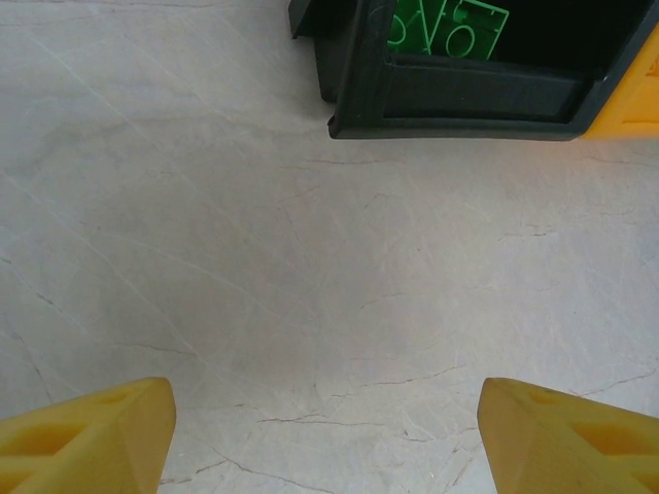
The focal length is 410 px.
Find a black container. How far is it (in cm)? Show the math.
Location: (566, 51)
Opposite edges: (317, 69), (625, 69)
Size in pixels = 625 - 317 = 308 px
Actual size ≈ 12.1 cm
Distance = focal length × actual size / size in pixels = 410 × 12.1 / 308 = 16.1 cm
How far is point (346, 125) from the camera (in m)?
0.132
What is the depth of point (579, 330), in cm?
20.1
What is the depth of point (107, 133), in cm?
13.4
